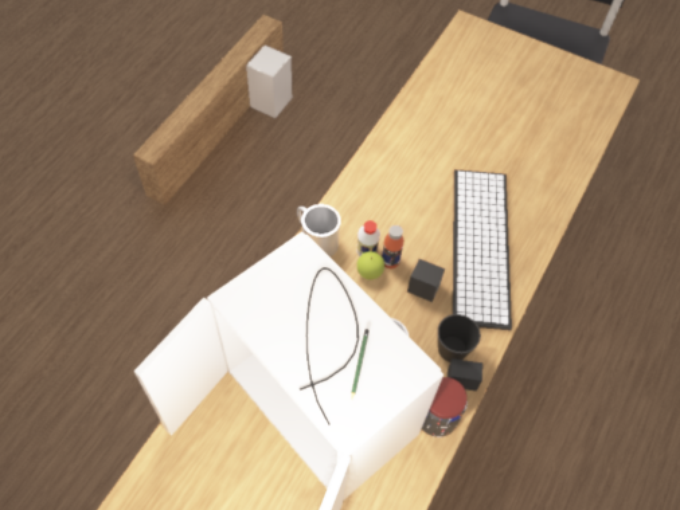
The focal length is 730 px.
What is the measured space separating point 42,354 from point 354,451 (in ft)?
5.442

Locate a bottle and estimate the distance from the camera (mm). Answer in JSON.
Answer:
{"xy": [393, 247], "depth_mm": 1614}

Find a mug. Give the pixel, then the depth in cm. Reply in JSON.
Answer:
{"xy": [321, 224], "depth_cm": 172.1}

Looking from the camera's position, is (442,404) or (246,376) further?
(246,376)

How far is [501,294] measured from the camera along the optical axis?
164.5cm

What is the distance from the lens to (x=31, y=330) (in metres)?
2.486

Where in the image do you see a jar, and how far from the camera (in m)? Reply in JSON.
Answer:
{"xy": [445, 408], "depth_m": 1.388}

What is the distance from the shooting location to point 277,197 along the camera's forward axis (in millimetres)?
2822

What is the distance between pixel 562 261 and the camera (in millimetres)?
2714

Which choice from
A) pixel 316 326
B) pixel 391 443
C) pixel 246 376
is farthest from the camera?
pixel 246 376

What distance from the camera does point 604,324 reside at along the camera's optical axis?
2.581 metres

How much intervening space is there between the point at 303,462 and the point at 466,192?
2.532ft

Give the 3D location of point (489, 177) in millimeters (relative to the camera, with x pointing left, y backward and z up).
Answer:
(-373, -1820, 192)

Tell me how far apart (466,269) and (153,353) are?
77.8cm

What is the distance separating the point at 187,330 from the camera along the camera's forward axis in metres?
1.254

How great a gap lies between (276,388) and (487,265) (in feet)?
1.860

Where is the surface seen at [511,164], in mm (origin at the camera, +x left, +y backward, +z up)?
(-437, -1867, 231)

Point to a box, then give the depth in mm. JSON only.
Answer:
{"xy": [466, 373], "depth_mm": 1493}

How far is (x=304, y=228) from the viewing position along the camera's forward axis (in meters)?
1.630

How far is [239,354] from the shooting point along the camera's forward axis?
1.498 metres
